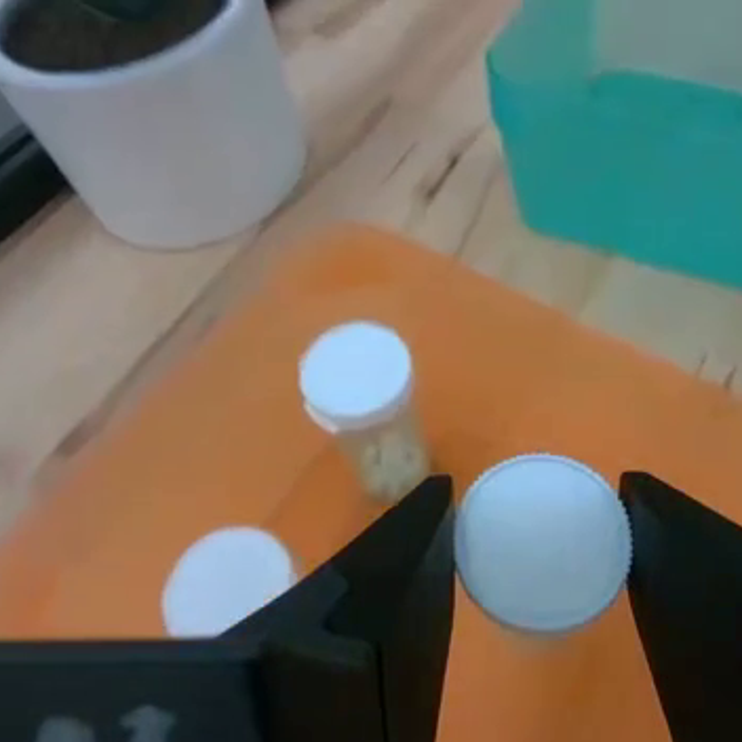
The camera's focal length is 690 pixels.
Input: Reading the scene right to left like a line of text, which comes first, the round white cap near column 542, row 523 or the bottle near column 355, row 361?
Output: The round white cap
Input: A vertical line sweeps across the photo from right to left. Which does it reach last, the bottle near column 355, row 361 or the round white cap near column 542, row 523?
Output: The bottle
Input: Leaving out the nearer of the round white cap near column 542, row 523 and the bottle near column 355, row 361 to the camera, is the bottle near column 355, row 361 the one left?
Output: Yes
